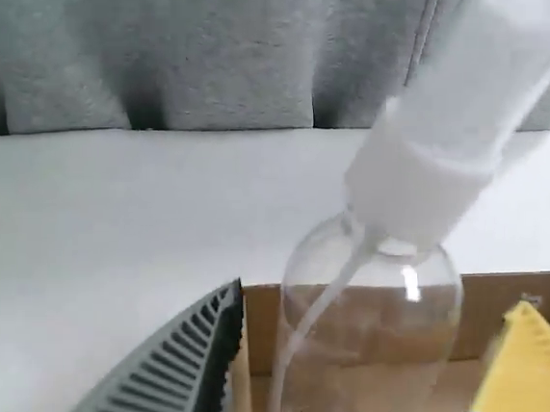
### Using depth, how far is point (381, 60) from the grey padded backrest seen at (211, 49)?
11.8 cm

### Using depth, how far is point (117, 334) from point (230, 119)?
18.0 cm

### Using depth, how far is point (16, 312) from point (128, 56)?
16.5 cm

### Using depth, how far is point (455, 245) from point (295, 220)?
9.6 cm

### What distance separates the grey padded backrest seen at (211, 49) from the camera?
Approximately 27.9 cm.

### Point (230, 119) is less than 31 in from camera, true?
Yes

